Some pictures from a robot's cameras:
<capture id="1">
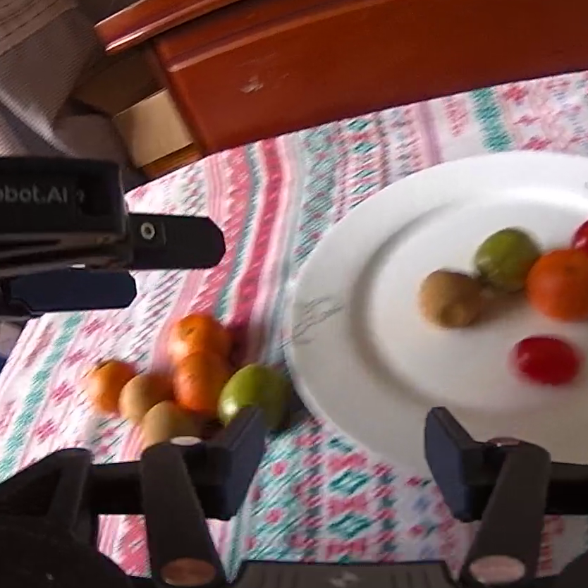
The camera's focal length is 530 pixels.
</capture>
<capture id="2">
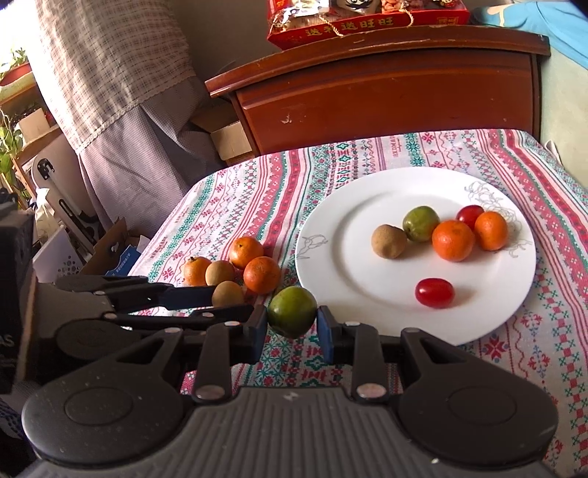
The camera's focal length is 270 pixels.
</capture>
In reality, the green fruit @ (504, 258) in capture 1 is 25 millimeters wide.
